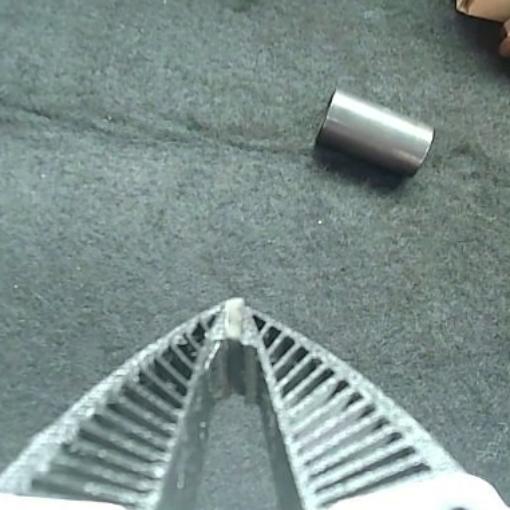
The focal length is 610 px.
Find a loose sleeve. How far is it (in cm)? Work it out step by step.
Location: (375, 131)
Opposite edges: (325, 116), (428, 154)
Size in the image = √((428 − 325)² + (154 − 116)²) = 110 px
Physical size ≈ 3.3 cm
Distance = focal length × physical size ÷ size in the image = 610 × 3.3 ÷ 110 = 18.3 cm
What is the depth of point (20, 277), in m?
0.16
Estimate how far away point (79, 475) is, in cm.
8.2
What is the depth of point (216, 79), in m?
0.19
